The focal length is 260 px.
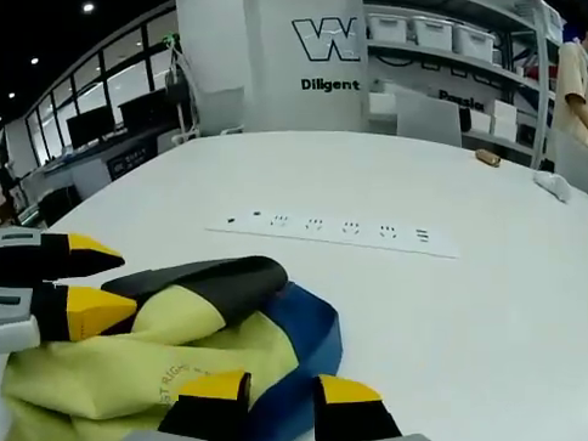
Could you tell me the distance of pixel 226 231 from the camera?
29.4 centimetres

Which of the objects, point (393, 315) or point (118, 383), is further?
point (393, 315)

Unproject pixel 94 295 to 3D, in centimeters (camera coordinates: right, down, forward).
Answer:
(-11.0, 3.8, 10.5)

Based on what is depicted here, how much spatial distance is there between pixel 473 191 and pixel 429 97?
52.02 inches

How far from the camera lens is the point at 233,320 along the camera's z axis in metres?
0.141

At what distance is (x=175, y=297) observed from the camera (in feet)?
0.433

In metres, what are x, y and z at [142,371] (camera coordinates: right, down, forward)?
(-0.066, 0.065, 0.084)

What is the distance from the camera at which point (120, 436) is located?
0.065m

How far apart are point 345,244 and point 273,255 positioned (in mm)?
74

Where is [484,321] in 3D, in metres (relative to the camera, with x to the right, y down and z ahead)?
(0.161, 0.074, 0.158)

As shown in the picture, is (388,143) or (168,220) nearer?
(168,220)

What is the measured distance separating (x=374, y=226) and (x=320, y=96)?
88.75 inches

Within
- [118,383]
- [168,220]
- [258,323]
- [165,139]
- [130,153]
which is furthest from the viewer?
[165,139]

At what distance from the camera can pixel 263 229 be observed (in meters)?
0.292

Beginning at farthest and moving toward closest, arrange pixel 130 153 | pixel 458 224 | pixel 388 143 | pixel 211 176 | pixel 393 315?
pixel 130 153 > pixel 388 143 > pixel 211 176 > pixel 458 224 > pixel 393 315

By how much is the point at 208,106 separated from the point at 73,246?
7.269ft

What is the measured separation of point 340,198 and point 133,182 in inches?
19.48

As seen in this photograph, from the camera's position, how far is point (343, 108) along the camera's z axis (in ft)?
7.237

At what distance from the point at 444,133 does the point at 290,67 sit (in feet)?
4.877

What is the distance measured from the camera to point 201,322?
126 millimetres

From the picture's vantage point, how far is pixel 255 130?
233.7 cm

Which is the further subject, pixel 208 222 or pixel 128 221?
pixel 128 221

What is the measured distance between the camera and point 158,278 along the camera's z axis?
0.484ft
